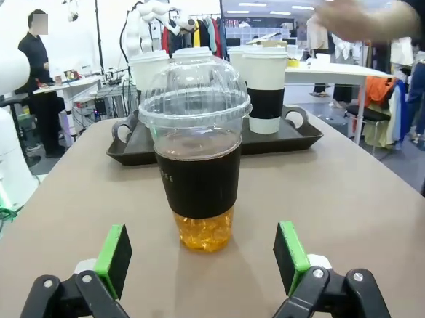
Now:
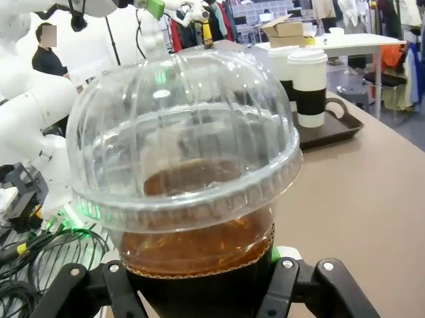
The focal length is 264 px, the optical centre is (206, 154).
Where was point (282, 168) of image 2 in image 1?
moved
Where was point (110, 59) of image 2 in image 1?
[93, 57]
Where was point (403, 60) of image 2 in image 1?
[389, 96]
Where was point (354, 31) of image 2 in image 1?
[342, 63]
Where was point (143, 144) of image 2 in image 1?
out of view
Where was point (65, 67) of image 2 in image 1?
[47, 57]
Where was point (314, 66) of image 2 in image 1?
[272, 62]
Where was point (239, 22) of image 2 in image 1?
[233, 44]
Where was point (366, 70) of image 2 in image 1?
[351, 104]
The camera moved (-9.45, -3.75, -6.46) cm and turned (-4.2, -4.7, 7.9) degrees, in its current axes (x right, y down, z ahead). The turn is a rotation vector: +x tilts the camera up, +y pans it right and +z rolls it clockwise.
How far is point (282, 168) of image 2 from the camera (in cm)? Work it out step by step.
Same point in image 1: it moved, so can't triangulate
Depth ~ 8.2 cm
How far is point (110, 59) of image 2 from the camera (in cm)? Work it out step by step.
Same point in image 1: (93, 57)
Lens distortion: too large to triangulate
Depth ~ 225.7 cm
